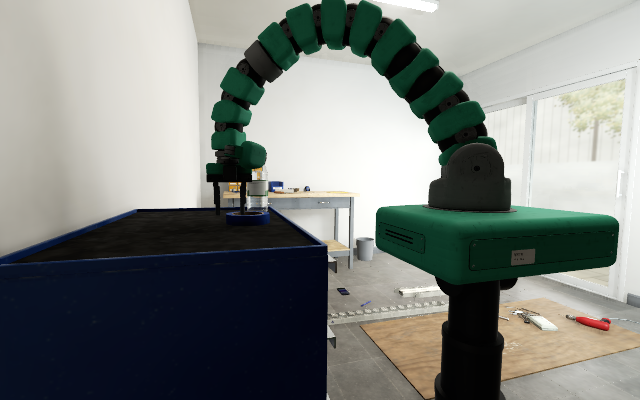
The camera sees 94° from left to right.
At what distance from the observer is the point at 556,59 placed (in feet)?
10.33

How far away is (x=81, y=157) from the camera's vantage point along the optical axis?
64.9cm

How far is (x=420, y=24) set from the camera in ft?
9.69

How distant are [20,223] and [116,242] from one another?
0.431ft

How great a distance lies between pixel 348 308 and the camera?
2.47 m

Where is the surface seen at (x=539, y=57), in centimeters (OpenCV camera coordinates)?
(244.3, -158.6, 332.0)

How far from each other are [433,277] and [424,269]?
9.967 feet

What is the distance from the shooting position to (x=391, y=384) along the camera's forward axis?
5.143 ft

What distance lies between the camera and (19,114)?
456 millimetres

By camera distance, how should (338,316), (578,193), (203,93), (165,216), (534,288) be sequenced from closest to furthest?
(165,216) < (338,316) < (534,288) < (203,93) < (578,193)

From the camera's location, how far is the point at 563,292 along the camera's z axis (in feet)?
9.40

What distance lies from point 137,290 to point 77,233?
1.017ft

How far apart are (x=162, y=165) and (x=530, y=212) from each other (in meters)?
1.49

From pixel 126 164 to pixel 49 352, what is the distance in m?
0.68

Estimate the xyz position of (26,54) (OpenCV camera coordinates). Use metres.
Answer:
(-0.467, -0.231, 0.474)

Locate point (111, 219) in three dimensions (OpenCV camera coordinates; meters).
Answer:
(-0.548, 0.051, 0.784)

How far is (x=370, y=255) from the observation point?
12.769 ft

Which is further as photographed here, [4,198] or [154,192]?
[154,192]

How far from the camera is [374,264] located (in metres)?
3.73

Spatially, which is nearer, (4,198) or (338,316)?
(4,198)

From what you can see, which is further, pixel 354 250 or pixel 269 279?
pixel 354 250

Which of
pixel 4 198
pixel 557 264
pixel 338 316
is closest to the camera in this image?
pixel 4 198

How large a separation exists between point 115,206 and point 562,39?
4175 mm
